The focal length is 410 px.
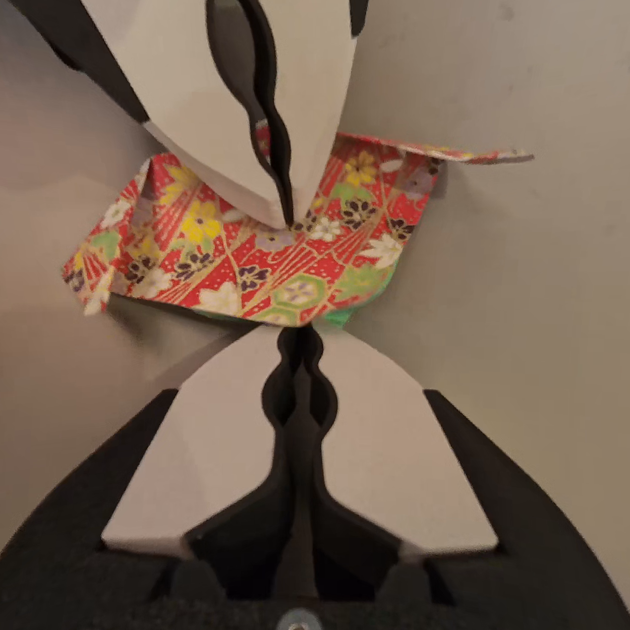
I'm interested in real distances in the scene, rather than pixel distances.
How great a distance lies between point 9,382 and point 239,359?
0.287 feet

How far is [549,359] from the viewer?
15.2 centimetres

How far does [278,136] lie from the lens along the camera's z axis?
12.7 centimetres

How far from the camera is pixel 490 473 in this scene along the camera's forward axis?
73mm

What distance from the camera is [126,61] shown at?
0.323ft

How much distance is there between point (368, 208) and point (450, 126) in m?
0.05

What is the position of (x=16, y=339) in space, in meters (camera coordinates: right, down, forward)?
(-0.101, 0.009, 0.134)

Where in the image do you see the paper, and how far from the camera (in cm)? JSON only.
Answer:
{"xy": [239, 259], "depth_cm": 14.9}

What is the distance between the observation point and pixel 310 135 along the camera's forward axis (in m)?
0.12

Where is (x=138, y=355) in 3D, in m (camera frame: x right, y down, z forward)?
(-0.061, 0.015, 0.137)

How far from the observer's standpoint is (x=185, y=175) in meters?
0.15

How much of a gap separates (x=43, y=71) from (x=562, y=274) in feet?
0.69

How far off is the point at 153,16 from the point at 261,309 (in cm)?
7.9

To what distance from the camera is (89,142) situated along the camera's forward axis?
154 millimetres

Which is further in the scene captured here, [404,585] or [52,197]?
[52,197]

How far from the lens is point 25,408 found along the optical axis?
129 mm
